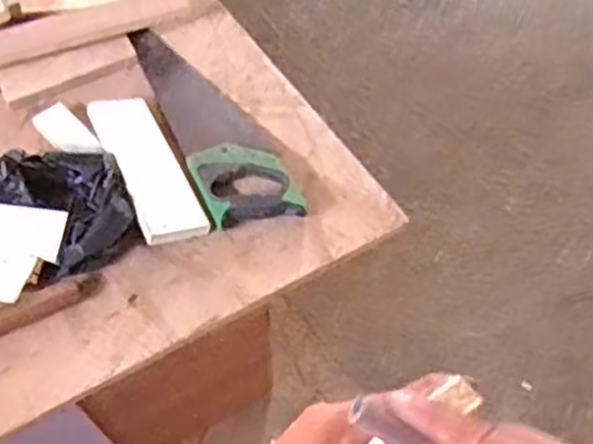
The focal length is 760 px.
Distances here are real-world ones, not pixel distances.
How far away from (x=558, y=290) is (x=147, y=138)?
107.0 cm

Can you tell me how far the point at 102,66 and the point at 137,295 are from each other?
379mm

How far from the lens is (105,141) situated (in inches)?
38.28

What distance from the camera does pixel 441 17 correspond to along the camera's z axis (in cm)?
209.1

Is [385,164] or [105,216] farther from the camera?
[385,164]

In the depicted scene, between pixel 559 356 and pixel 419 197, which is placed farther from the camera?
pixel 419 197

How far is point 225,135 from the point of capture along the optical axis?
1028 millimetres

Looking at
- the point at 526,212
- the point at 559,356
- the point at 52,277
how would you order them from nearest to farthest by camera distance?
1. the point at 52,277
2. the point at 559,356
3. the point at 526,212

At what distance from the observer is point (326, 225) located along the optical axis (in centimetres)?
94.0

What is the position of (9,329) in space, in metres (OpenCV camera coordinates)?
(-0.327, 0.123, 0.850)

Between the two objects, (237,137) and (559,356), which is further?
(559,356)

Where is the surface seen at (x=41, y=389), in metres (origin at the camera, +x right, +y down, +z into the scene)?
(-0.277, 0.183, 0.818)

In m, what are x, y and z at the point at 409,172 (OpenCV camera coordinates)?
(0.270, -0.121, 1.878)

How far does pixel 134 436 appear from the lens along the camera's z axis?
1.324m

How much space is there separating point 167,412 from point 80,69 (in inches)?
24.53

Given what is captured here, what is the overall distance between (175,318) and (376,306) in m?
0.892

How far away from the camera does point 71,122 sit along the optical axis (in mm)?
1010

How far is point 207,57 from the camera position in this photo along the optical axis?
1.089 m

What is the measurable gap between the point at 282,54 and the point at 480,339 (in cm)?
88.9

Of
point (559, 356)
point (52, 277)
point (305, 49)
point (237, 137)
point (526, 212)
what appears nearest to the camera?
point (52, 277)

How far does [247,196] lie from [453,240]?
0.954 m

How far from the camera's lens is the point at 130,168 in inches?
36.99

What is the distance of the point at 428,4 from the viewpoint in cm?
211.1
